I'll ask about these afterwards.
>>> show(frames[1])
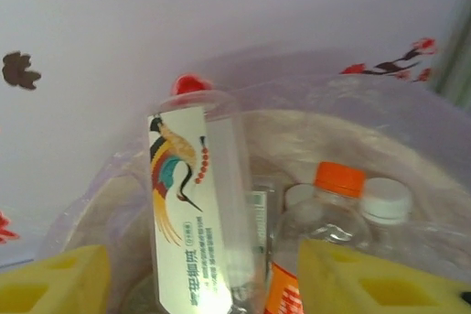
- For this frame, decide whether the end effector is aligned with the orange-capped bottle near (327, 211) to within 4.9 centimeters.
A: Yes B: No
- B
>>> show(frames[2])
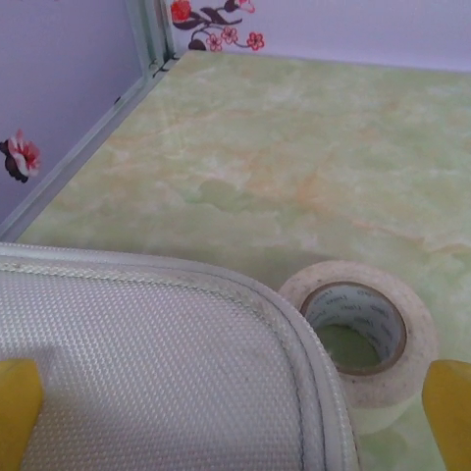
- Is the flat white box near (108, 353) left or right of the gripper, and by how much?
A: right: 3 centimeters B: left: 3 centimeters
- B
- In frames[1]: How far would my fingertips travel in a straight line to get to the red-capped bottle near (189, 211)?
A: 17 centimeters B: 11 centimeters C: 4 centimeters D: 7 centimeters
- B
